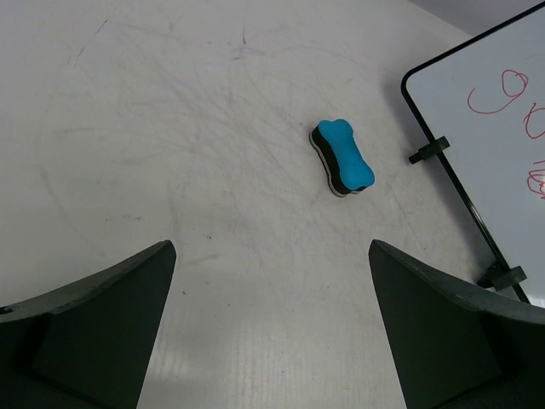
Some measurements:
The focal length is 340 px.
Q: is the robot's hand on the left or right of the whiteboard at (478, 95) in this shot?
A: left
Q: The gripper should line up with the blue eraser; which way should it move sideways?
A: right
